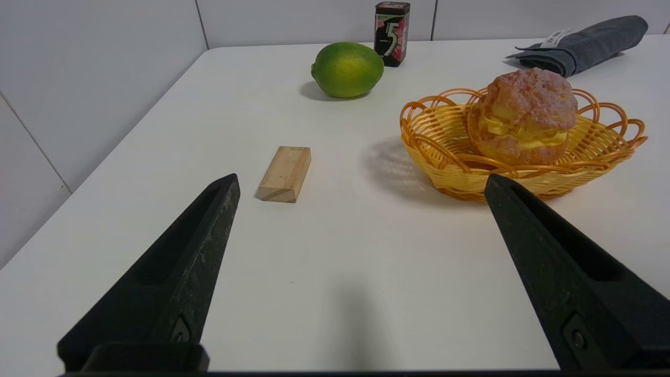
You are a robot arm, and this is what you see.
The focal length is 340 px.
**How far should the jaws open to grab the wooden block? Give it in metres.**
0.032 meters

**Which of the basket and the bun is the camera farther from?
A: the basket B: the bun**
A

**Quick check: how far is the wooden block near (280, 186) from the bun near (522, 117)?
A: 0.186 meters B: 0.101 meters**
A

